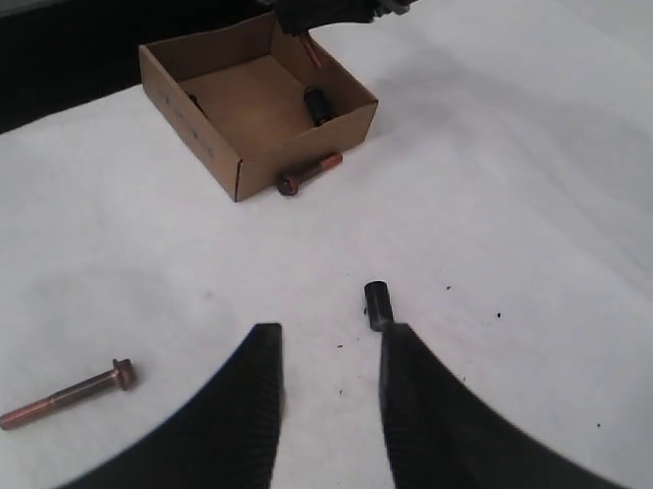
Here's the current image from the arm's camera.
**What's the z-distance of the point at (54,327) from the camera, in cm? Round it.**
33 centimetres.

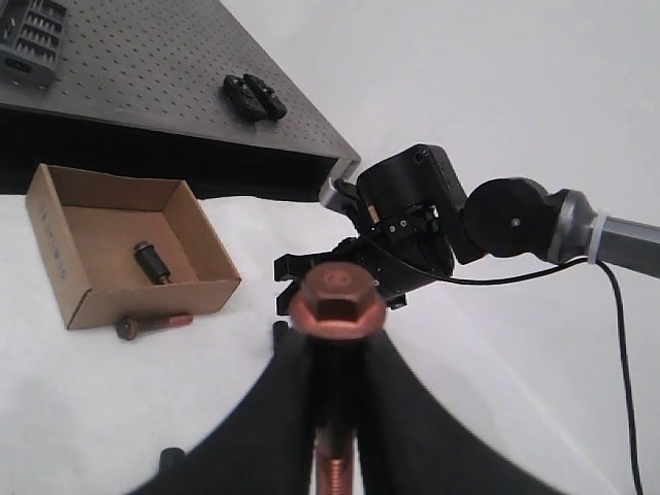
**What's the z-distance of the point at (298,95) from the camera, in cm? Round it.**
101 centimetres.

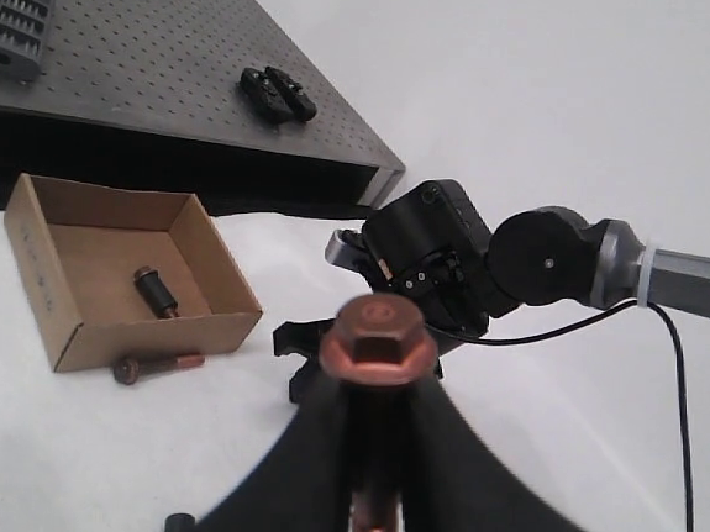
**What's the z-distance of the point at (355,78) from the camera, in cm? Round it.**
101 centimetres.

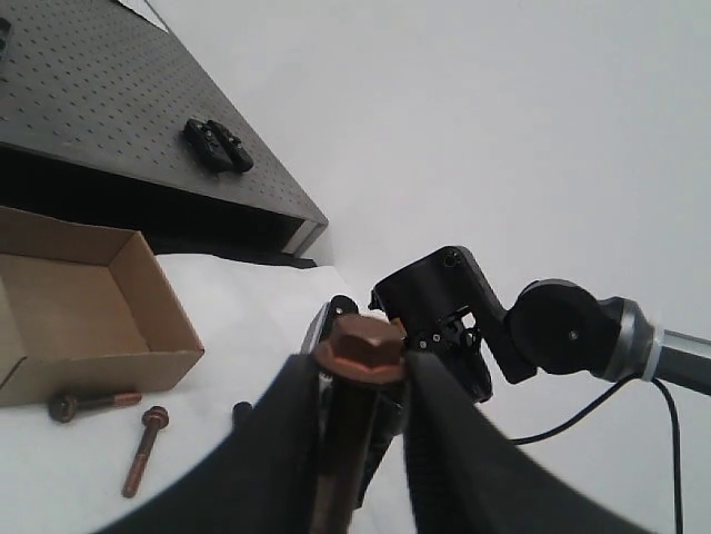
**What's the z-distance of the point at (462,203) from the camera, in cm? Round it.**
82 centimetres.

